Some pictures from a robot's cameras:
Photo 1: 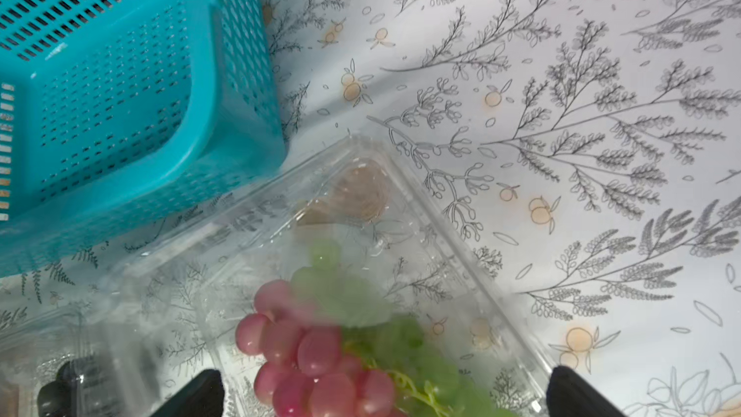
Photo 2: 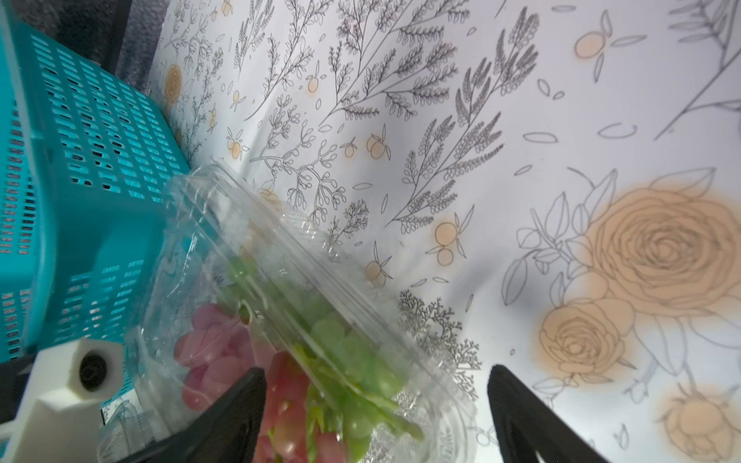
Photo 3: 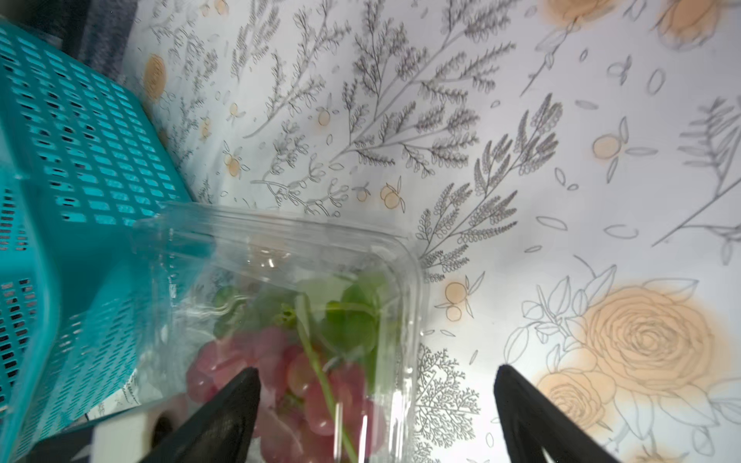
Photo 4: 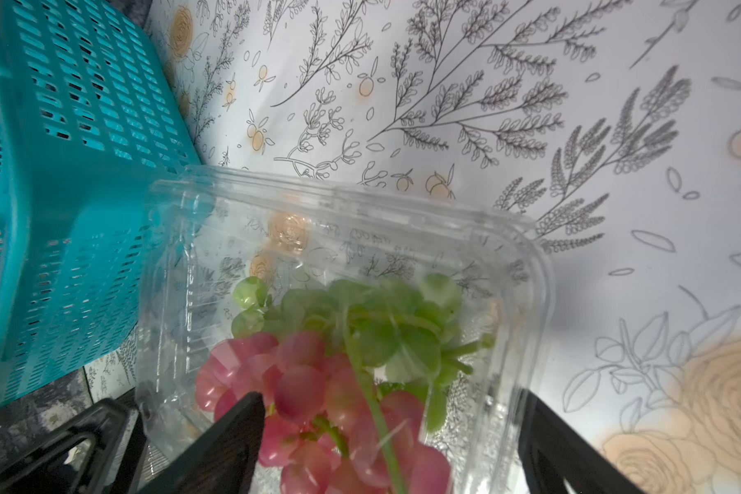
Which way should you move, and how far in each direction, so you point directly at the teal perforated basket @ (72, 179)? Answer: 15.5 cm left and 5.6 cm up, then it's aligned.
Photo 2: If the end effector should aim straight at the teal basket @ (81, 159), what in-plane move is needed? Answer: 19.1 cm left and 5.3 cm up in the end effector's frame.
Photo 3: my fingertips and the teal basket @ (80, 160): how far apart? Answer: It's 22.5 cm.
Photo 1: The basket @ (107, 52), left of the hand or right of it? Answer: My answer: left.
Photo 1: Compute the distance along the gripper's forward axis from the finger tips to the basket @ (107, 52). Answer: Approx. 27.9 cm.
